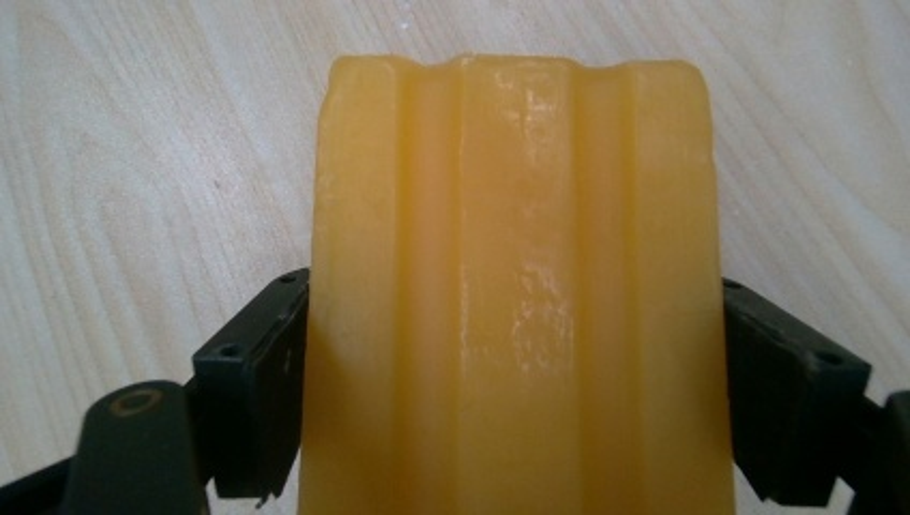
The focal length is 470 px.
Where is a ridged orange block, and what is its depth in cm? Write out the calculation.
Position in the image: (516, 393)
Opposite edges: (312, 285), (720, 285)
Span in the image = 720 − 312 = 408 px
Actual span ≈ 6.9 cm
Depth = focal length × actual span / span in the image = 470 × 6.9 / 408 = 7.9 cm
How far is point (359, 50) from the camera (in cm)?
11.7
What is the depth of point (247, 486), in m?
0.069
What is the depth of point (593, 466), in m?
0.074
